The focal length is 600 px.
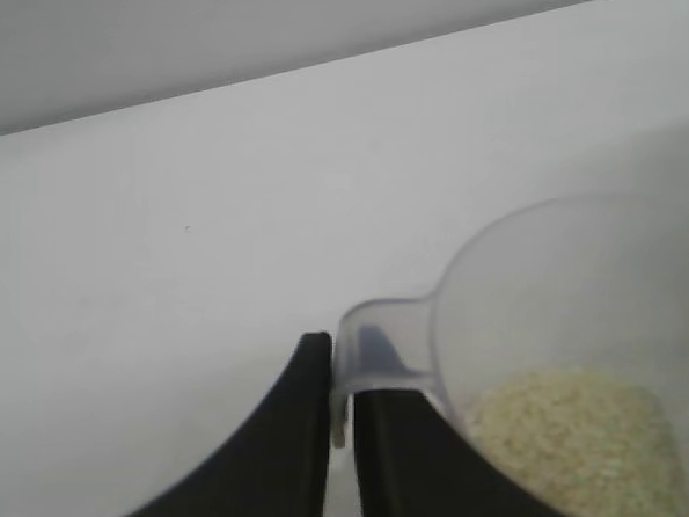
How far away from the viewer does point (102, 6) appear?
30.0cm

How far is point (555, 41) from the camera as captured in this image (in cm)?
33.5

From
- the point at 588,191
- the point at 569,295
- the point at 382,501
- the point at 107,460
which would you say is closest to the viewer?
the point at 382,501

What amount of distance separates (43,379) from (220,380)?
0.191 ft

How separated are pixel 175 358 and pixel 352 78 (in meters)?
0.19

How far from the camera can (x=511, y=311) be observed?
0.657 ft

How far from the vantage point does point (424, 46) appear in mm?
344

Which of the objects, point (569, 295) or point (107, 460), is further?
point (569, 295)

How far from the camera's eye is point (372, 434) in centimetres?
8.4

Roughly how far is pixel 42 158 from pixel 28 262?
0.08 meters

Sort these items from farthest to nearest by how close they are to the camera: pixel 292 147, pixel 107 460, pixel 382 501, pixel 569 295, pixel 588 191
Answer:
pixel 292 147 → pixel 588 191 → pixel 569 295 → pixel 107 460 → pixel 382 501

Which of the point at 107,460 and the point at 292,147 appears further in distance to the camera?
the point at 292,147

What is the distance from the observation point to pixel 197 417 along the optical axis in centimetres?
17.9

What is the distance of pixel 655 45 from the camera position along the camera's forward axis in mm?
322

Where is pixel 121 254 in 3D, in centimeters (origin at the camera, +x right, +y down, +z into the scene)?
(-8.7, -0.2, 23.5)

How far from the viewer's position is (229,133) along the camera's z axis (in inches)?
11.55

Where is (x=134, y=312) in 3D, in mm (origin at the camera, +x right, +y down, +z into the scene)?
(-74, 19, 211)

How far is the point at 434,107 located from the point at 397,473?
24.7 centimetres

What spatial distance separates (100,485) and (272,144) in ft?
0.55

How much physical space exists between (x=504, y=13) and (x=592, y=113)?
0.12 meters

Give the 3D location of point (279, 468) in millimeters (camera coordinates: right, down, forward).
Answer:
(-8, 26, 74)

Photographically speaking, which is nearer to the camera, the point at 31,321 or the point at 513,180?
the point at 31,321

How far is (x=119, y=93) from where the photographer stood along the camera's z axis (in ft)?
1.08
